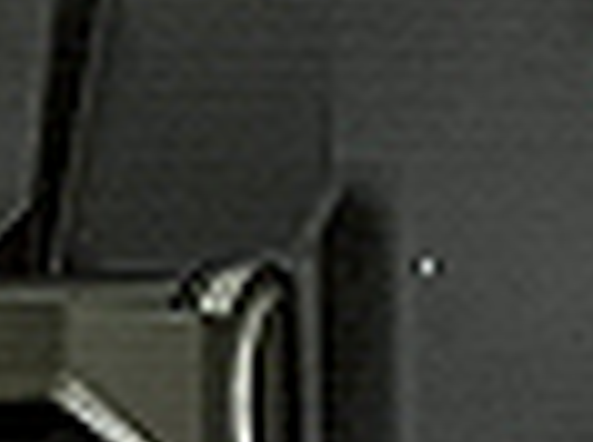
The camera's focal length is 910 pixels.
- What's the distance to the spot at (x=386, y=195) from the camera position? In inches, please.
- The depth is 17.7 inches.
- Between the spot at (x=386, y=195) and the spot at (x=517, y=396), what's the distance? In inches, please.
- 4.5 inches or so.
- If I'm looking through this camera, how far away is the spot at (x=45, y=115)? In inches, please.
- Approximately 22.0 inches.
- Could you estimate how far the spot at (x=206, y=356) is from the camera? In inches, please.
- Approximately 14.1 inches.
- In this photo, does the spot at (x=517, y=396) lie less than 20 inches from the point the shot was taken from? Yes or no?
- Yes
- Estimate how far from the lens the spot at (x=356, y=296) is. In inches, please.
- 17.3 inches.
